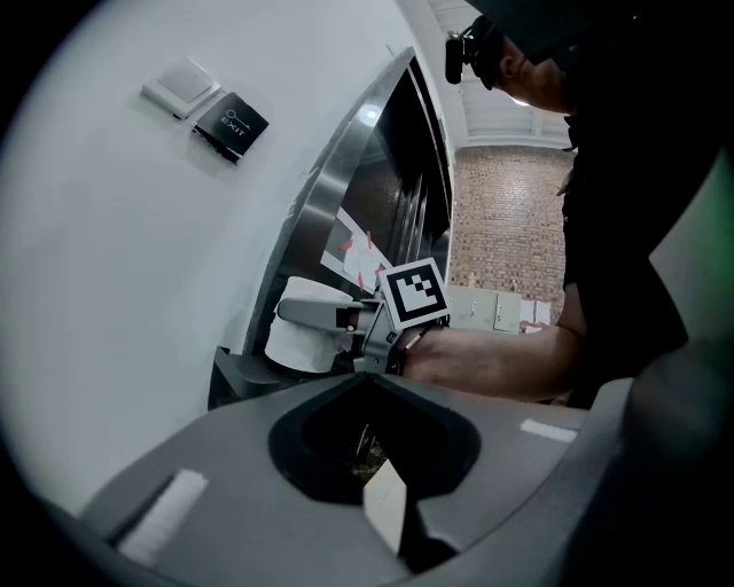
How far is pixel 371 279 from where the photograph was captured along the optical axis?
1.310ft

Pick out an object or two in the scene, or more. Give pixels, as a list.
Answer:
- roll (302, 337)

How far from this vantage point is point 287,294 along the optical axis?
0.182 m
